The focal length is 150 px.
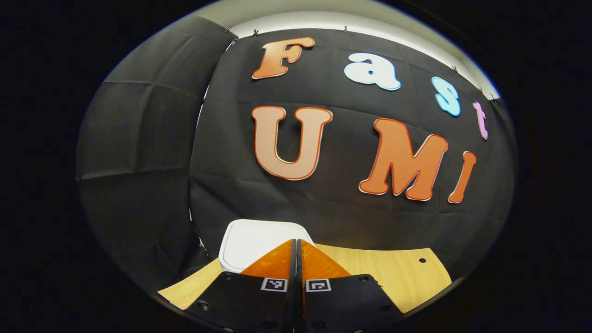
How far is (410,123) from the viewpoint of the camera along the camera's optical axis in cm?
45.1

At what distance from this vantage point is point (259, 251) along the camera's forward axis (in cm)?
27.9

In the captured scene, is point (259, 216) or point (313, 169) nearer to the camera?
point (313, 169)

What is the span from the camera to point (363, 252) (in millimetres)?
666

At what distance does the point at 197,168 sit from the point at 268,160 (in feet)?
1.353

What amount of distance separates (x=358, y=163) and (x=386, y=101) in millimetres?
329

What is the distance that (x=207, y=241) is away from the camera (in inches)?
29.59

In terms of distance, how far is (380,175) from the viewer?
0.516 meters

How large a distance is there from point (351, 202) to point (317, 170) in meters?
0.216

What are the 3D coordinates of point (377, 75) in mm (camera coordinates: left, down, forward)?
(-372, -488, 466)

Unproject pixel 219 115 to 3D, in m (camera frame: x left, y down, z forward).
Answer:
(0.402, -0.318, 0.656)

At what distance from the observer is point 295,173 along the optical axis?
2.066 feet

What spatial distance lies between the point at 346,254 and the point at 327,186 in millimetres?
484

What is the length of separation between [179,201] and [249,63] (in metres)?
0.972

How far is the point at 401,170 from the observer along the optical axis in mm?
486

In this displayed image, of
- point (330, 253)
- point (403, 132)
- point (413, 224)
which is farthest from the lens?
point (330, 253)

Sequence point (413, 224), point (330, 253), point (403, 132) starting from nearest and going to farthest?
point (403, 132) → point (413, 224) → point (330, 253)

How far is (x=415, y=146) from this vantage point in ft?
1.491

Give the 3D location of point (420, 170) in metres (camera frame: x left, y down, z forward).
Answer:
(-0.520, 0.007, 0.460)

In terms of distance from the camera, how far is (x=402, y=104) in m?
0.452

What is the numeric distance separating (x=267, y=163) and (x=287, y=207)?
262 mm

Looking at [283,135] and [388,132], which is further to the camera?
[283,135]

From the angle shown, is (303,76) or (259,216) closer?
(303,76)
